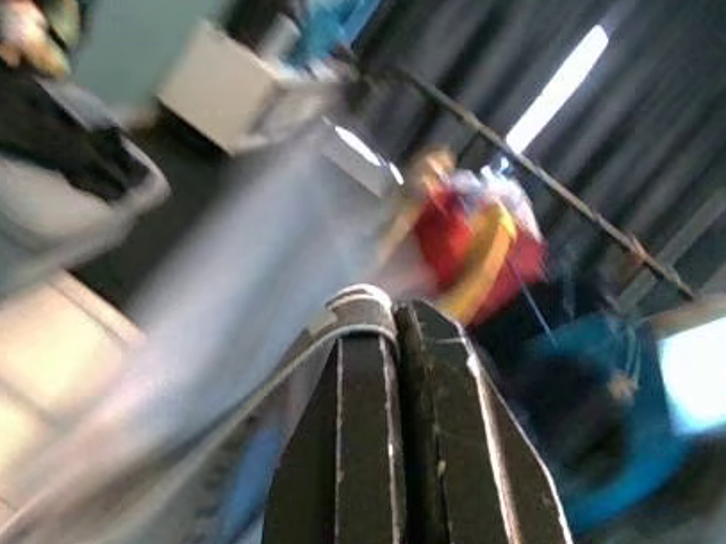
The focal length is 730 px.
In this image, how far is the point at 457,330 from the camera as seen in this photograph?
9.4 centimetres

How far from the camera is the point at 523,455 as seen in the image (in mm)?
75

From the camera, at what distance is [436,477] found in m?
0.072

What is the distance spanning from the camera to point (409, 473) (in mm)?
76

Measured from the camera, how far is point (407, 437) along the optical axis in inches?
3.14

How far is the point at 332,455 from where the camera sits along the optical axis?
0.073 m

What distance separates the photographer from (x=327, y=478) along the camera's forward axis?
72 mm

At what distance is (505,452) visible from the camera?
75 mm

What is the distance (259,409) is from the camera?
0.360 ft

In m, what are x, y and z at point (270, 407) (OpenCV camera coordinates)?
(-0.014, 0.020, 0.109)
